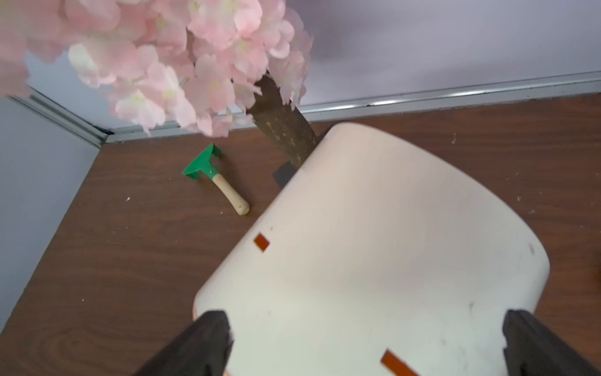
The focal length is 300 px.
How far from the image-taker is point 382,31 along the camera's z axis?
40.8 cm

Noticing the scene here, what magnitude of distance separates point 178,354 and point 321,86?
0.500 m

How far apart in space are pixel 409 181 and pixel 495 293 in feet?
0.246

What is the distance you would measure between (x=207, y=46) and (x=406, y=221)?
0.560 feet

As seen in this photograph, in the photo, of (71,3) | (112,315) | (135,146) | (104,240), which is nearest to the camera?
(71,3)

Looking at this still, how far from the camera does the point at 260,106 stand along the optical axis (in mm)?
325

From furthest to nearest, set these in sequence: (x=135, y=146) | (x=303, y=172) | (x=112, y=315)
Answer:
1. (x=135, y=146)
2. (x=112, y=315)
3. (x=303, y=172)

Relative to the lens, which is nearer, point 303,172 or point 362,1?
point 303,172

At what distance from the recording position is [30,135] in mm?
751

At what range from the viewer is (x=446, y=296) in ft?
0.515

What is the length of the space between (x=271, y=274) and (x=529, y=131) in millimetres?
434

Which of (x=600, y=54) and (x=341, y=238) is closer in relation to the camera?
(x=341, y=238)

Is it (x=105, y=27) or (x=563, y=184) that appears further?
(x=563, y=184)

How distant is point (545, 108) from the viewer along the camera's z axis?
0.397 metres

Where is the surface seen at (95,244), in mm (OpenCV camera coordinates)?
(-392, 98, 675)

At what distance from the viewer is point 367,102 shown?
53.8 centimetres

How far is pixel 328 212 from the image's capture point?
19.3 centimetres

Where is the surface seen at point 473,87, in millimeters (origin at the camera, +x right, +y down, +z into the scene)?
(297, -159, 456)

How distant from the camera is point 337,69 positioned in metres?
0.491

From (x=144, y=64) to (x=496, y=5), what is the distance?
406 millimetres

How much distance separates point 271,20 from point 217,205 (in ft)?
1.397

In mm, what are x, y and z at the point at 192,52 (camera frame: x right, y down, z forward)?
(-74, -90, 220)

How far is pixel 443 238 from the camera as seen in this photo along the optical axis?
0.163 metres
